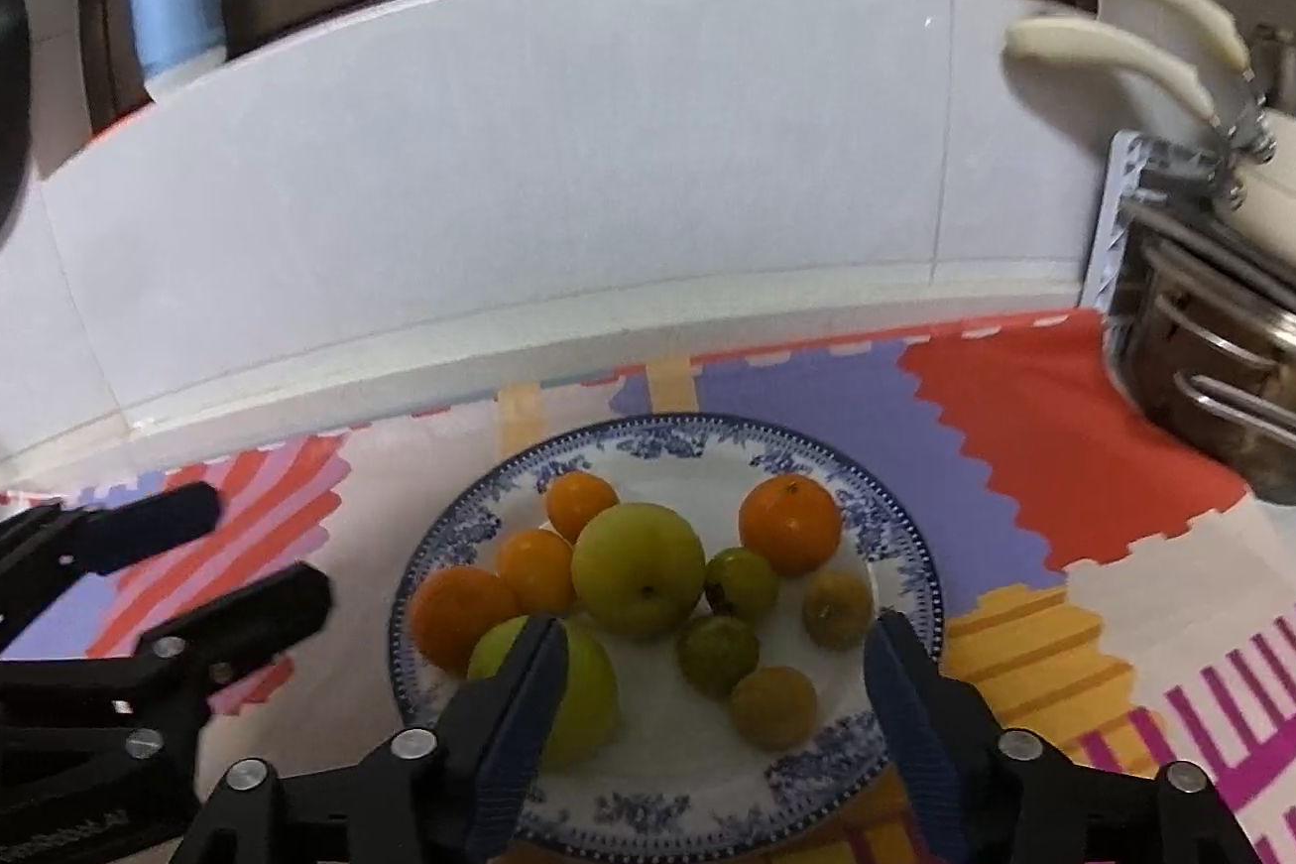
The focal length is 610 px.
Q1. Is the green apple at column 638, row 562 narrow enough to fit between fingers with a 70 millimeters opening?
A1. Yes.

Q2. What vertical direction in the picture is the blue-patterned plate at column 676, row 791 from the green apple, up or down?
A2. Down.

